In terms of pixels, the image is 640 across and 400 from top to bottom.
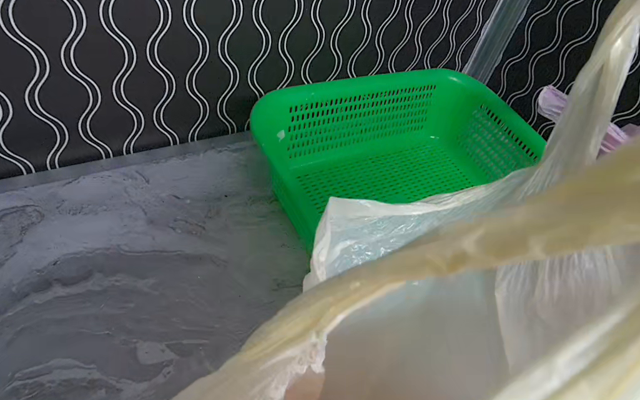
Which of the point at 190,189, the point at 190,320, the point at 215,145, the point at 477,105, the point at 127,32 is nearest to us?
the point at 190,320

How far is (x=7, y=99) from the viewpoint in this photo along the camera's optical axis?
1.442ft

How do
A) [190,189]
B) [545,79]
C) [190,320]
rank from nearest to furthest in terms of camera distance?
[190,320], [190,189], [545,79]

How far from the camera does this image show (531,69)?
754mm

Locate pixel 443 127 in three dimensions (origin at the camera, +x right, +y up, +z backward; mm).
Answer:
(194, 105, -659)

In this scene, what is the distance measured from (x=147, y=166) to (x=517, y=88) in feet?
2.145

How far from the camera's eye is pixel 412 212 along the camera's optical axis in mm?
224

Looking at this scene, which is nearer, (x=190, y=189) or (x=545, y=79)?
(x=190, y=189)

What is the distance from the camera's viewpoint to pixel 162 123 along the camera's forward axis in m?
0.551

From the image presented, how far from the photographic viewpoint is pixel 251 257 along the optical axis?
18.12 inches

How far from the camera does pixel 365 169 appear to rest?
586 millimetres

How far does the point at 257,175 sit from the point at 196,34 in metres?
0.166

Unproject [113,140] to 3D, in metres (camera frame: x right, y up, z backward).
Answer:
(-0.251, 0.066, -0.529)

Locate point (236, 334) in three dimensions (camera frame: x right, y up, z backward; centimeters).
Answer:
(-8.0, -12.2, -40.1)

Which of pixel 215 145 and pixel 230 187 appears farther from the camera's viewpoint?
pixel 215 145

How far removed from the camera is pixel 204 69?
533 mm

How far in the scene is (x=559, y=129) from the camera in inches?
7.23

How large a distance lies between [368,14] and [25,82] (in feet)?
1.397

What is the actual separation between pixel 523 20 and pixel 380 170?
0.408 m

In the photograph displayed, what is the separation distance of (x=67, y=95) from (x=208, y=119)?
168 mm

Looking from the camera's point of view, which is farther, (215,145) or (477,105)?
(477,105)

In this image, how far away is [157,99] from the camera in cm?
52.6

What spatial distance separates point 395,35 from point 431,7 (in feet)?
0.227
